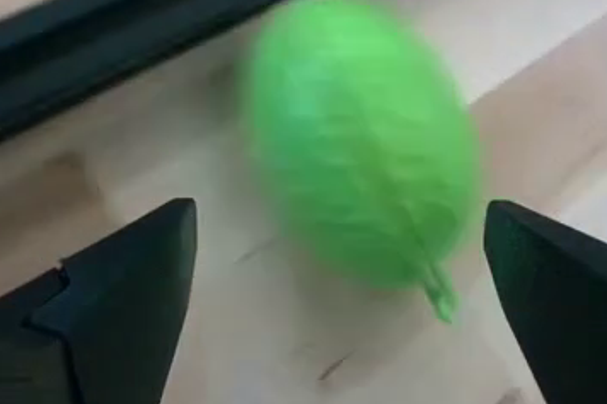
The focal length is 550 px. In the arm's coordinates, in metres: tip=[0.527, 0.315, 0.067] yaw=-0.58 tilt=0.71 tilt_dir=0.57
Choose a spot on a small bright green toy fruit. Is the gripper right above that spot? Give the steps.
Small bright green toy fruit: pixel (360, 138)
Where the gripper would land: (342, 222)
Offset right in the picture ≈ 0.001 m
Offset up in the picture ≈ 0.015 m
Picture right, in the arm's axes = (cos(yaw), sin(yaw)) = (cos(-0.58), sin(-0.58)) = (0.836, -0.548)
Picture up, in the arm's axes = (-sin(yaw), cos(yaw)) = (0.548, 0.836)
Move = offset right × picture right + offset up × picture up = 0.001 × (0.836, -0.548) + 0.015 × (0.548, 0.836) = (0.009, 0.012) m
Target = tip + move = (0.527, 0.315) + (0.009, 0.012) = (0.536, 0.327) m
Distance to move = √(0.009² + 0.012²) = 0.015 m
Lined up (within 0.02 m)? 0.015 < 0.02, so yes
